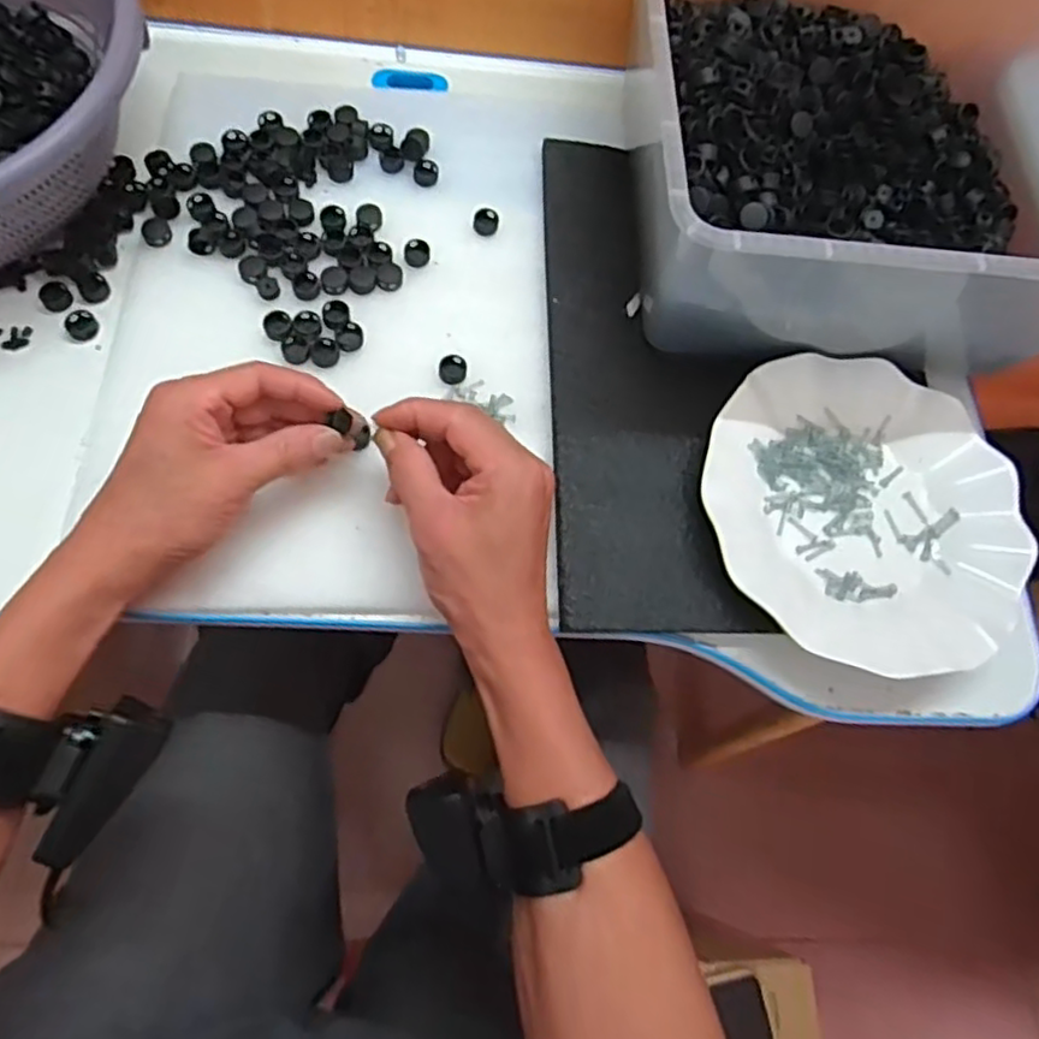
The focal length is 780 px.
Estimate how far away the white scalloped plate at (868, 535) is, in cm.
44.2
